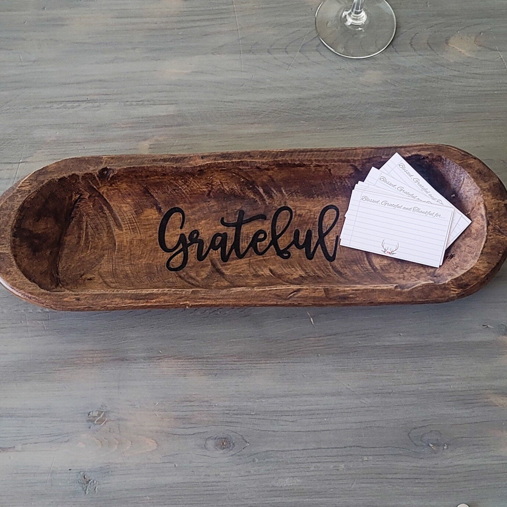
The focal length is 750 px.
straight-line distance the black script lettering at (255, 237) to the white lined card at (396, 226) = 12cm
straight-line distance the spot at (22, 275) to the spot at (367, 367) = 29cm
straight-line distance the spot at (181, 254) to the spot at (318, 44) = 25cm
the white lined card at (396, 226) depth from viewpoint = 64cm
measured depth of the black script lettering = 64cm
